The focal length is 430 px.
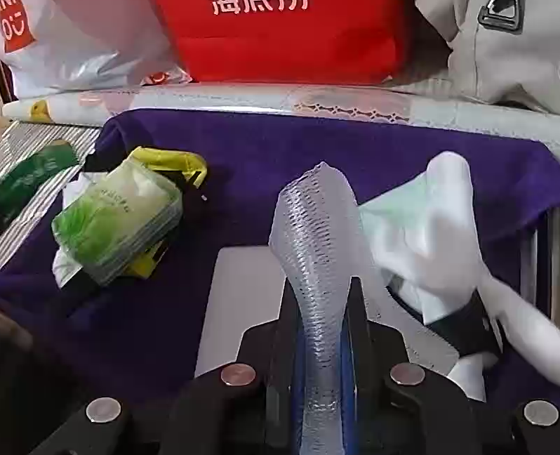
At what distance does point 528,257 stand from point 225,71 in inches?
12.65

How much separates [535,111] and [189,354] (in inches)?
10.58

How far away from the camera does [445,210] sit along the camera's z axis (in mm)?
181

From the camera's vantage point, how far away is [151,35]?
40.8 cm

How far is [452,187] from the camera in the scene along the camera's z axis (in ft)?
0.60

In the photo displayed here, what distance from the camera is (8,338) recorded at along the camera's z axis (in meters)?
0.20

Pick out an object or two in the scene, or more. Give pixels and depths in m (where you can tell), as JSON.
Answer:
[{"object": "rolled mat", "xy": [455, 116], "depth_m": 0.260}, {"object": "green tissue pack", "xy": [118, 225], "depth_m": 0.241}, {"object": "clear bubble-wrap bag", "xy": [318, 236]}, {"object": "towel", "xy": [349, 144], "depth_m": 0.281}]

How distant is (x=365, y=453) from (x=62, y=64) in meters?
0.46

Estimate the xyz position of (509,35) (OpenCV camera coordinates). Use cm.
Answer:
(15.5, -12.8, 24.1)

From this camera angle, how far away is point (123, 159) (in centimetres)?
34.1

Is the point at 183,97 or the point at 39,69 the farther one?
the point at 39,69

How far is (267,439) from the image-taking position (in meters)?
0.07

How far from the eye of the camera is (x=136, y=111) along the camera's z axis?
13.83 inches

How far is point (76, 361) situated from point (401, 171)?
8.93 inches

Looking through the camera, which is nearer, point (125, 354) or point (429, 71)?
point (125, 354)

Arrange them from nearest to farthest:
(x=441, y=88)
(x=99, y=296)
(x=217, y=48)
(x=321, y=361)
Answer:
(x=321, y=361)
(x=99, y=296)
(x=441, y=88)
(x=217, y=48)

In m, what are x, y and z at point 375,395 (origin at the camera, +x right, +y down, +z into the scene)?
(0.017, 0.031, 0.073)

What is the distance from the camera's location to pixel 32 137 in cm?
45.6
